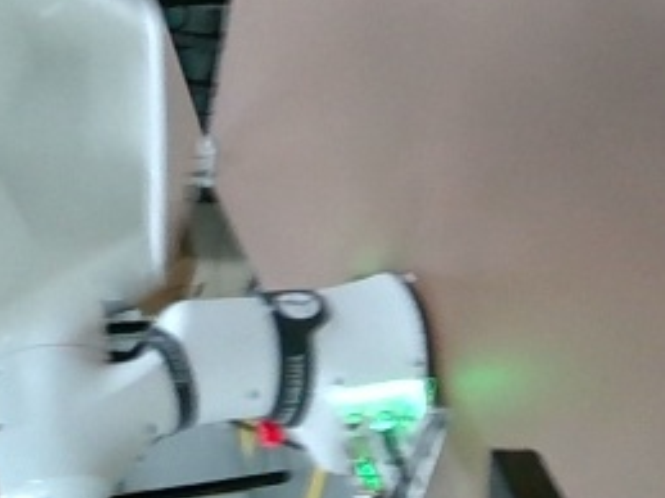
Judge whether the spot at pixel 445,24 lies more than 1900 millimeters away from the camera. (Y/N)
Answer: N
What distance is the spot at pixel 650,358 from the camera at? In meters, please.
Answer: 0.709 meters
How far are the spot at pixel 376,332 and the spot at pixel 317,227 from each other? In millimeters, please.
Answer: 285 millimeters
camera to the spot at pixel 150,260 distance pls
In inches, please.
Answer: 6.9 inches
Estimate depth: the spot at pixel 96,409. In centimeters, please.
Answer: 84.0 centimeters
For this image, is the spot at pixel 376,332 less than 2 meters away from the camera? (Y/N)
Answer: Y
